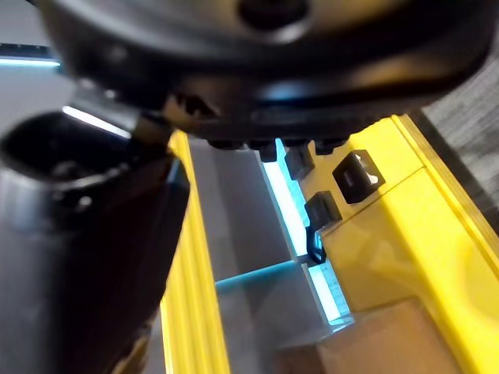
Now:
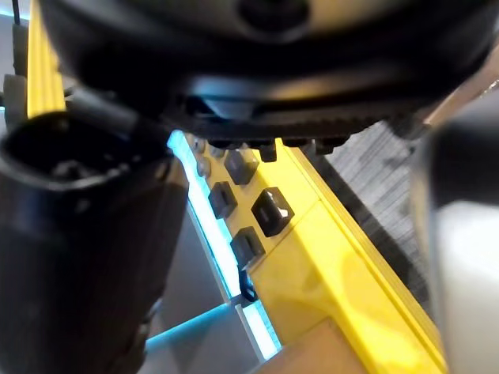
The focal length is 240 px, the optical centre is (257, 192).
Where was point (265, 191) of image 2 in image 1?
[352, 154]
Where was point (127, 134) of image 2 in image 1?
on the gripper
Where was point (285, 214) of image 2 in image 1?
[375, 181]
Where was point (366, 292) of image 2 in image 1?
[471, 277]
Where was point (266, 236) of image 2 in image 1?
[348, 202]
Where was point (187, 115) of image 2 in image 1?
on the gripper
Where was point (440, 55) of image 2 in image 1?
on the gripper
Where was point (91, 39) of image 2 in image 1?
on the gripper
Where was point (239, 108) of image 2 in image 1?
on the gripper
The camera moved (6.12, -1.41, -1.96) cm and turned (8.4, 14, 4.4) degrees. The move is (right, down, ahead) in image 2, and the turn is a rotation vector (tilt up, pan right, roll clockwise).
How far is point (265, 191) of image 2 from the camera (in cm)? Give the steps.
In image 1: (352, 154)
Lens distortion: small
Without the rotation = (352, 154) rotated by (-8.4, -14, -4.4) degrees = (287, 186)
Disparity in x = 287 - 265 = 22 px
Pixels from centre = 287 - 257 = 30 px
Depth = (focal length × move right - pixels from centre × move ahead) / disparity = (240 × 6.12 - 30 × (-1.96)) / 22 = (1468.8 - (-58.8)) / 22 = 1527.6 / 22 = 69.4 cm
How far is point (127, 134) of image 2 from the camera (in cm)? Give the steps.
In image 1: it moves with the camera, so can't triangulate
Estimated depth ≈ 5.9 cm
